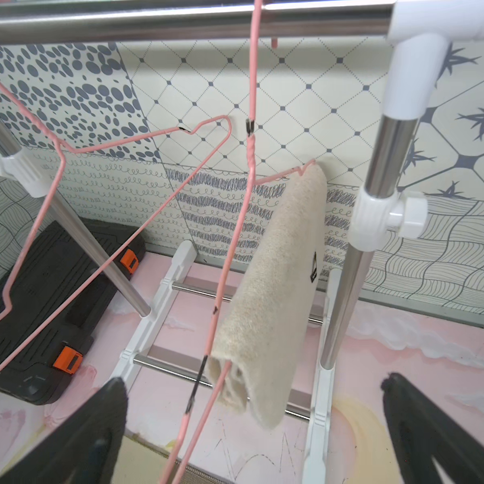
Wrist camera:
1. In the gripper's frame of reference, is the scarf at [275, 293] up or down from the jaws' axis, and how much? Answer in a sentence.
Go 8.0cm down.
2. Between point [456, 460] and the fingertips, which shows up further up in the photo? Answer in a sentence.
In the photo, the fingertips appear further up.
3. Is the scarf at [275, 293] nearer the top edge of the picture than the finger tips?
Yes.
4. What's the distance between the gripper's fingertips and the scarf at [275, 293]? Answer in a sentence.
It measures 17.8cm.
